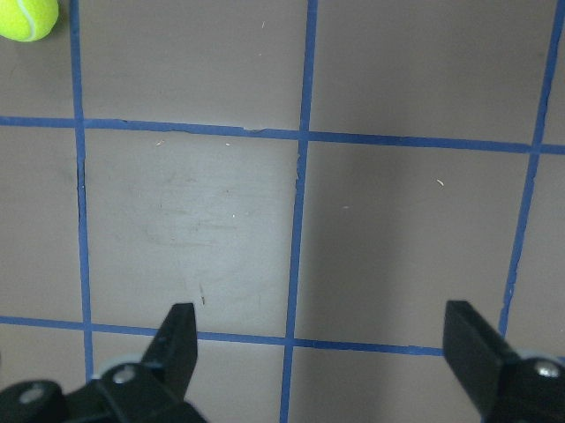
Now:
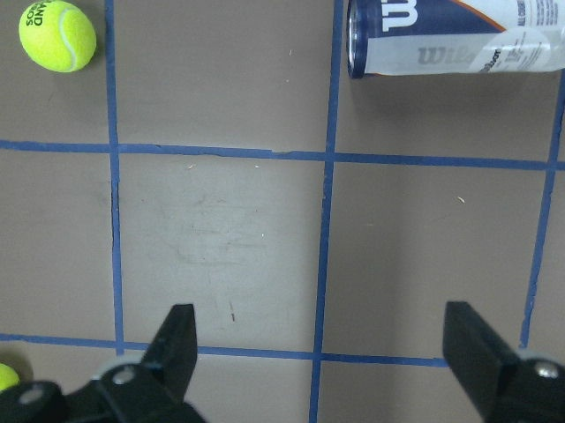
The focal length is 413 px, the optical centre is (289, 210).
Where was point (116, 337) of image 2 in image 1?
[83, 318]
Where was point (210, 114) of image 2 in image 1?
[179, 88]
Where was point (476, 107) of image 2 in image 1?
[457, 86]
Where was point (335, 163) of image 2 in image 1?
[310, 142]
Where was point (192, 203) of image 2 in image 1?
[160, 181]
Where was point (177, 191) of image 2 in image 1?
[145, 169]
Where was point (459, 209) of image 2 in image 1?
[438, 192]
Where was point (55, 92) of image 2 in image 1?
[17, 63]
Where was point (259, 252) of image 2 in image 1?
[230, 234]
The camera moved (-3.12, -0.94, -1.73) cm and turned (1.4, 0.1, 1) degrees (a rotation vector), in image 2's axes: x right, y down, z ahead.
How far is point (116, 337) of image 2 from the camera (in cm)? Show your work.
In image 1: (83, 318)
Lens distortion: small
Without the rotation = (83, 318) rotated by (-1.4, -0.1, -1) degrees = (83, 333)
Shift in x = 83 − 116 = -33 px
Pixels from centre = 83 − 289 = -206 px
Depth = (focal length × move right − pixels from centre × move ahead) / shift = (413 × (-3.12) − (-206) × (-1.73)) / (-33) = (-1288.56 − 356.38) / (-33) = -1644.94 / (-33) = 49.8 cm
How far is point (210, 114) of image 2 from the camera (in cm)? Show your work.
In image 1: (179, 88)
Lens distortion: small
Without the rotation = (179, 88) rotated by (-1.4, -0.1, -1) degrees = (177, 101)
Shift in x = 177 − 210 = -33 px
Pixels from centre = 177 − 289 = -112 px
Depth = (focal length × move right − pixels from centre × move ahead) / shift = (413 × (-3.12) − (-112) × (-1.73)) / (-33) = (-1288.56 − 193.76) / (-33) = -1482.32 / (-33) = 44.9 cm
